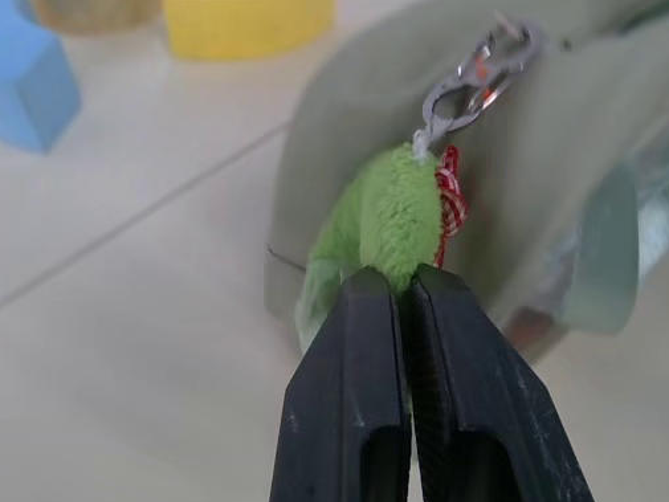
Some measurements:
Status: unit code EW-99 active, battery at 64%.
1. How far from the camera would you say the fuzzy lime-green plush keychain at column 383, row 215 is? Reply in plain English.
Roughly 98 millimeters.
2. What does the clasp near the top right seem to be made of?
Shiny silver metal
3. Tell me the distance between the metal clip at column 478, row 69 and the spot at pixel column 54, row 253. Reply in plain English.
About 225 millimeters apart.
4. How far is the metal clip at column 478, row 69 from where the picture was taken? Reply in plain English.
113 millimeters from the camera.
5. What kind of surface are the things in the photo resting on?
They are on a pale, smooth surface with a thin dark line running across it.
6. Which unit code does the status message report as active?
The active unit code is EW-99.
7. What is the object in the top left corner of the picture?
A blue block-like object
